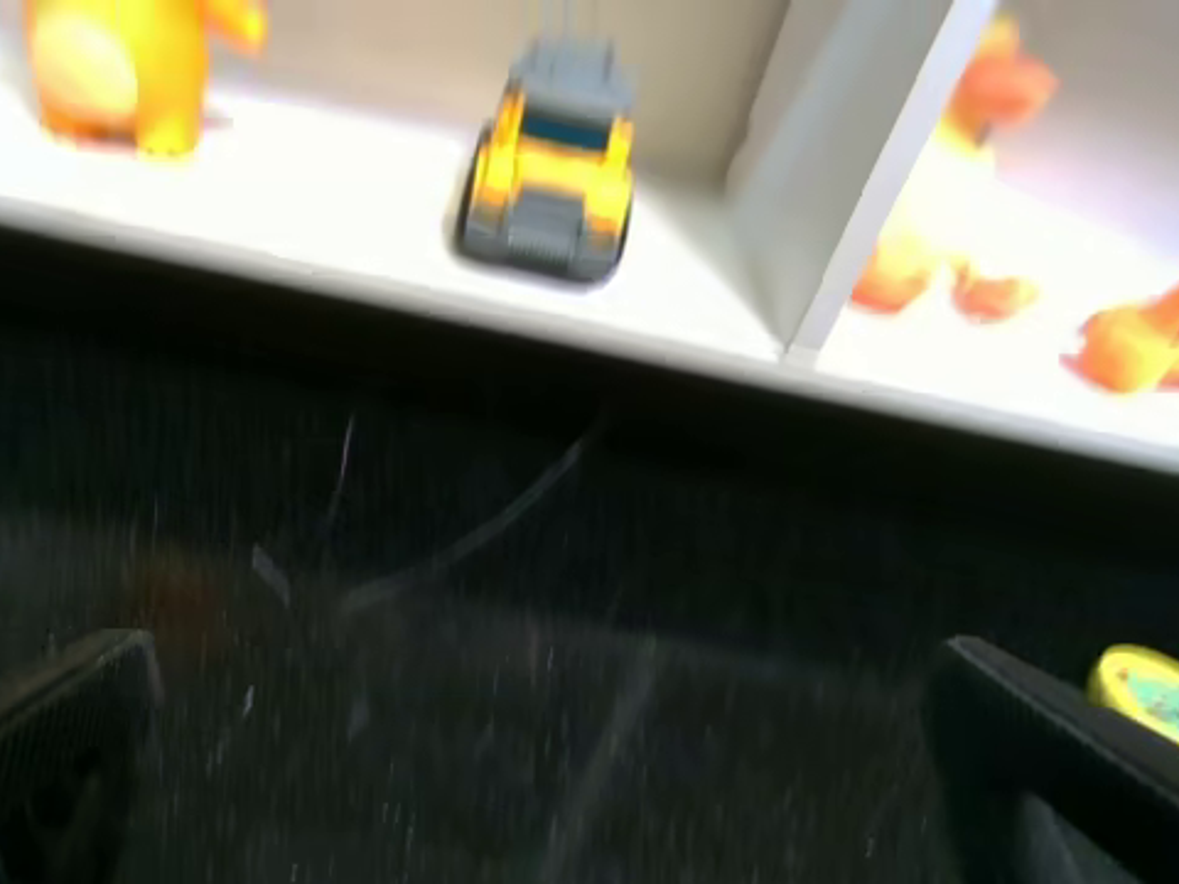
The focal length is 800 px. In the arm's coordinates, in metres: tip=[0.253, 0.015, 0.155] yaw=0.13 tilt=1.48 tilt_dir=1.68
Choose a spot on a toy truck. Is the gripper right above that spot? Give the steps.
Toy truck: pixel (548, 185)
Going straight down, the gripper lands: below the image
Error right in the image ≈ 0.003 m
Error up in the image ≈ 0.216 m
Image right, in the arm's axes = (cos(yaw), sin(yaw)) = (cos(0.13), sin(0.13)) = (0.992, 0.130)
Image up, in the arm's axes = (-sin(yaw), cos(yaw)) = (-0.130, 0.992)
Move = error right × image right + error up × image up = 0.003 × (0.992, 0.130) + 0.216 × (-0.130, 0.992) = (-0.025, 0.215) m
Target = tip + move = (0.253, 0.015) + (-0.025, 0.215) = (0.228, 0.230) m
Length of the move = √((-0.025)² + 0.215²) = 0.216 m
Lined up (within 0.02 m)? 0.216 ≥ 0.02, so no
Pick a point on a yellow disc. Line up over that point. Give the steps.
Yellow disc: pixel (1143, 683)
Going straight down, the gripper lands: below the image
Error right in the image ≈ 0.282 m
Error up in the image ≈ 0.172 m
Image right, in the arm's axes = (cos(yaw), sin(yaw)) = (cos(0.13), sin(0.13)) = (0.992, 0.130)
Image up, in the arm's axes = (-sin(yaw), cos(yaw)) = (-0.130, 0.992)
Move = error right × image right + error up × image up = 0.282 × (0.992, 0.130) + 0.172 × (-0.130, 0.992) = (0.257, 0.207) m
Target = tip + move = (0.253, 0.015) + (0.257, 0.207) = (0.510, 0.222) m
Length of the move = √(0.257² + 0.207²) = 0.330 m
Lined up before moving (within 0.02 m)? 0.330 ≥ 0.02, so no
